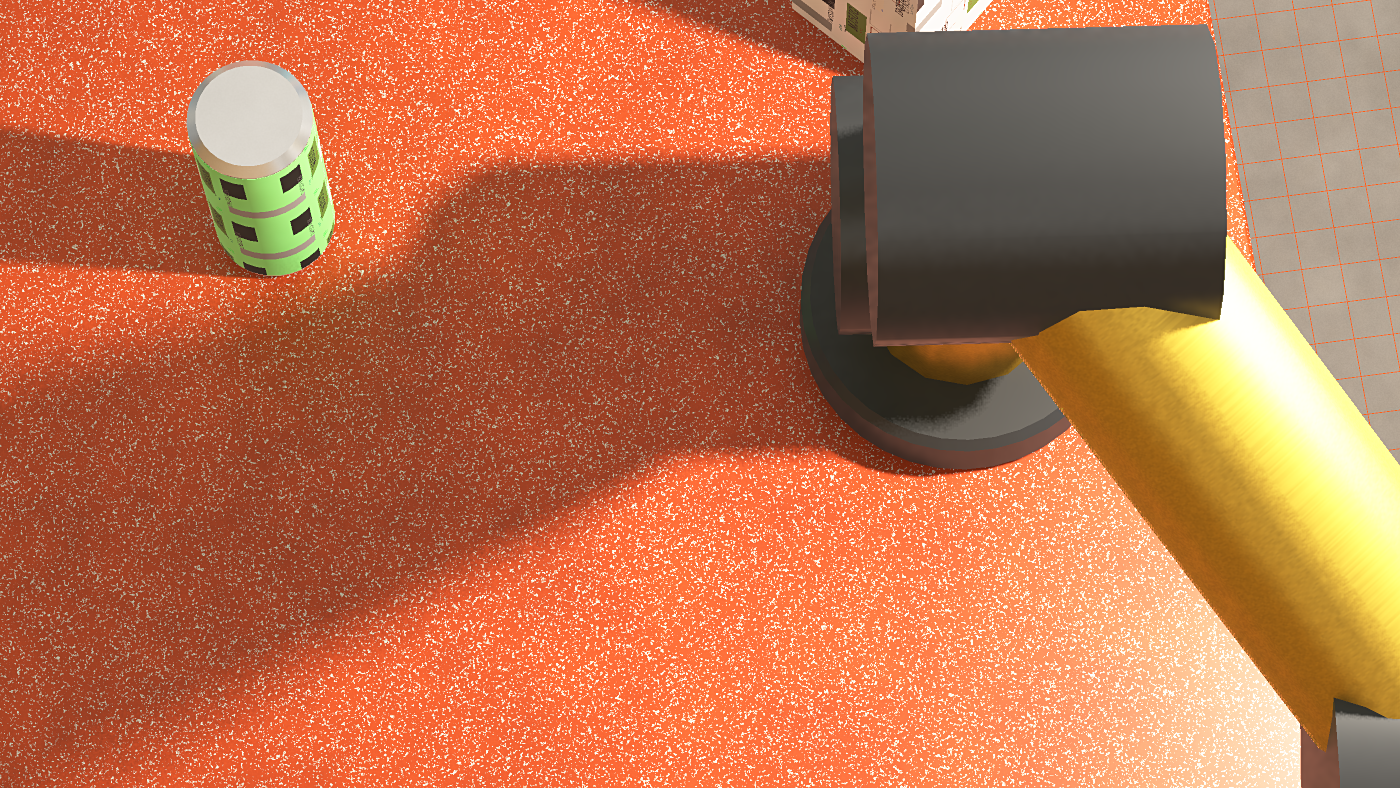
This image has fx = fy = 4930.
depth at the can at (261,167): 2.1 m
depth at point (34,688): 2.1 m
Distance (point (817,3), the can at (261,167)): 0.3 m
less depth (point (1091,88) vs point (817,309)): Point (1091,88)
